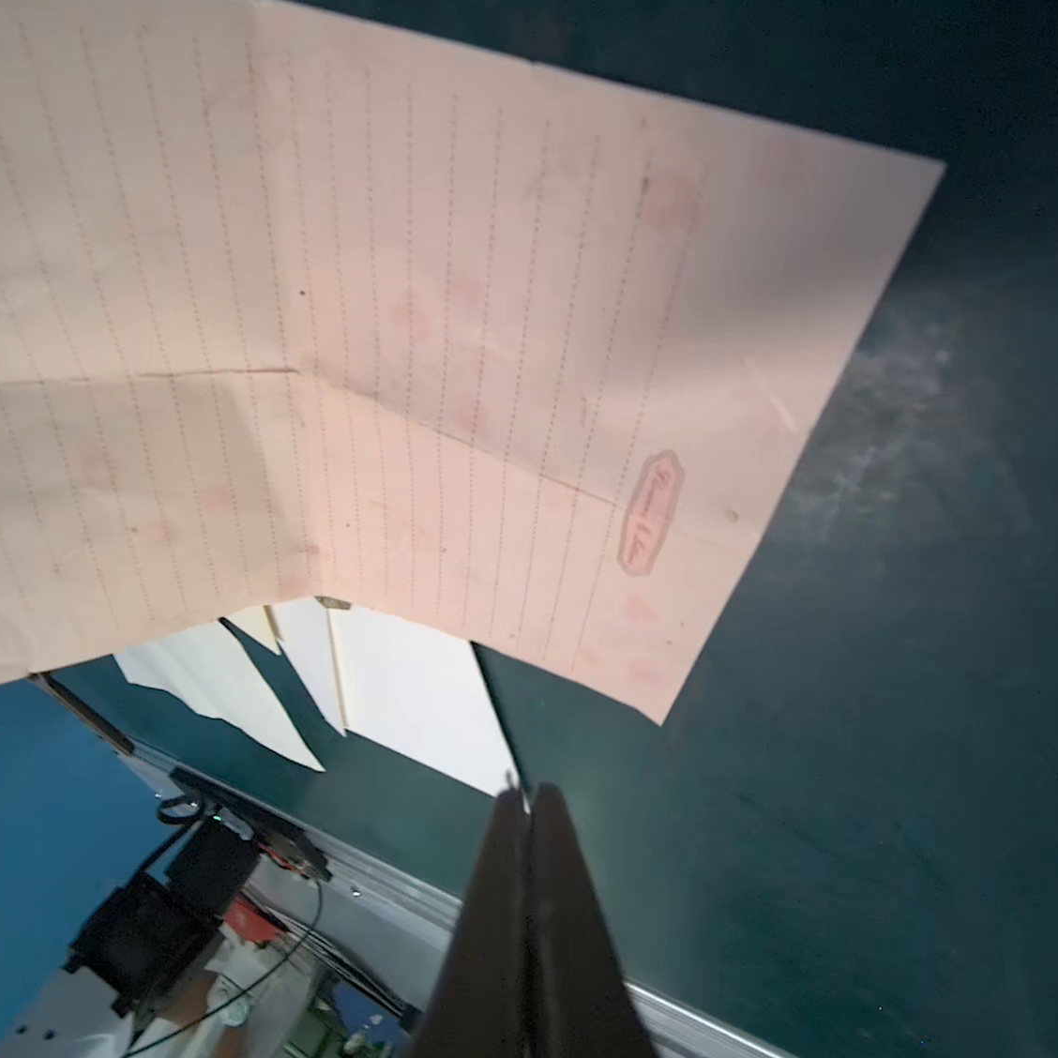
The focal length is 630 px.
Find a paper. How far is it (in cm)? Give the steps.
Position in the image: (136, 309)
Opposite edges: (222, 614), (283, 4)
Apparent size = √((283 - 222)² + (614 - 4)²) = 613 px
Real size ≈ 13.5 cm
Depth = focal length · real size / apparent size = 630 · 13.5 / 613 = 13.9 cm
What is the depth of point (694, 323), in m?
0.101
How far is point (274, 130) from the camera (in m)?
0.116
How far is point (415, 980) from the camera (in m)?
0.681
